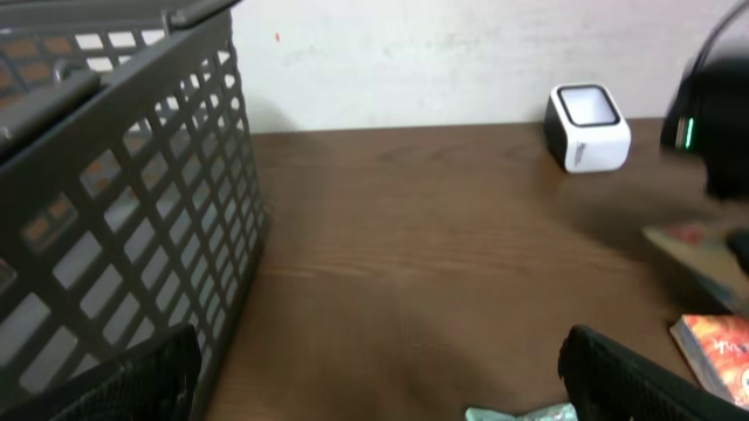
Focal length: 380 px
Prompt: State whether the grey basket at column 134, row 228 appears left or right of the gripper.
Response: left

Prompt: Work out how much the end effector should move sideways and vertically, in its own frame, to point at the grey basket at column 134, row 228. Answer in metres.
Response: left: 0.132, down: 0.026

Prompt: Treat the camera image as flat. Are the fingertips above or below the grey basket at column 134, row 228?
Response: below

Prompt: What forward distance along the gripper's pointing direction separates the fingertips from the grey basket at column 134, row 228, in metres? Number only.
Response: 0.108

